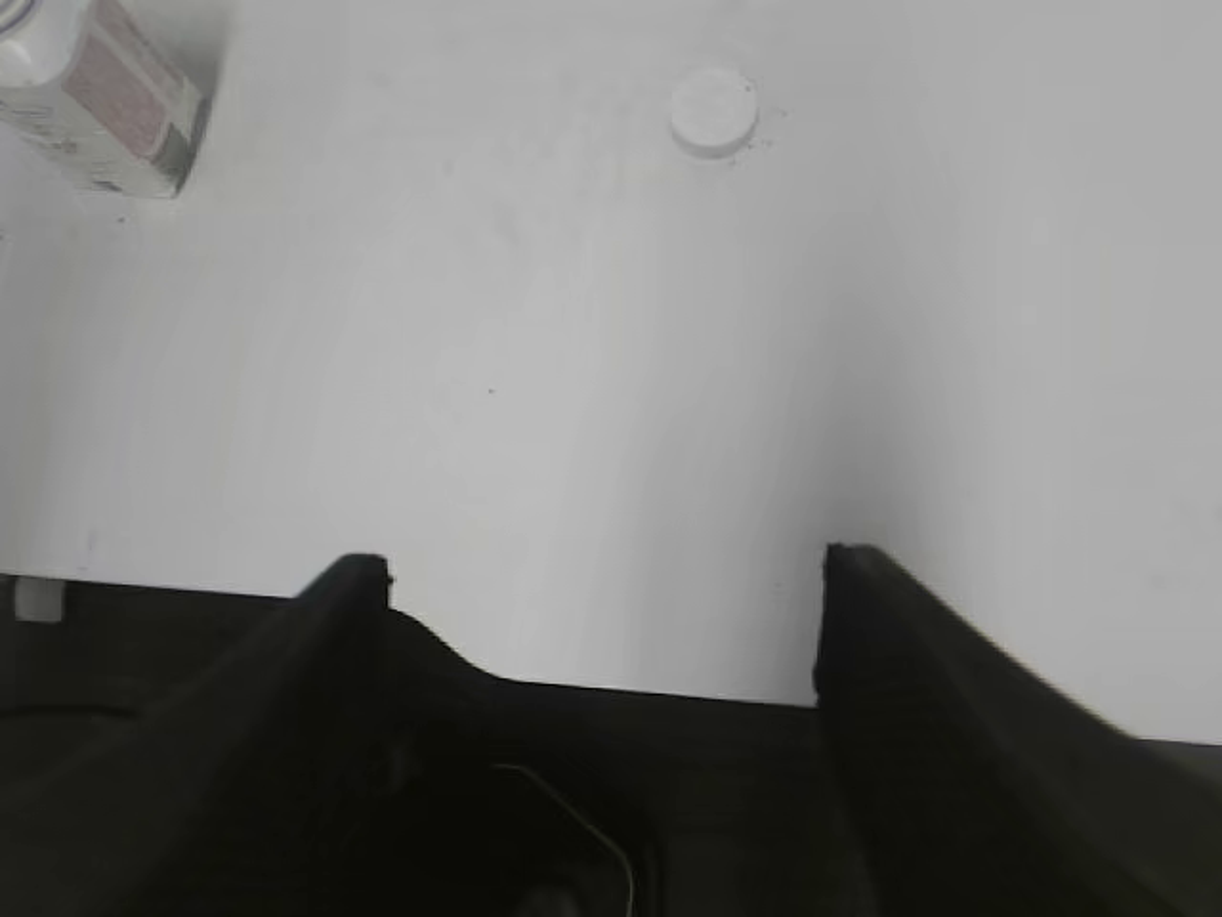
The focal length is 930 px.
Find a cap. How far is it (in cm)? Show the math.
Location: (713, 107)
Endpoints: (714, 67), (714, 157)
Size in the image = 157 − 67 = 90 px
Real size ≈ 4.2 cm
Depth = focal length × real size / size in the image = 930 × 4.2 / 90 = 43.4 cm
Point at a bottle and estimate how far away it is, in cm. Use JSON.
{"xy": [105, 92], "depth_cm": 37.4}
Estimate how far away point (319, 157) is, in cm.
43.9
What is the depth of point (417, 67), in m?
0.447
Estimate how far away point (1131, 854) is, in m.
0.061
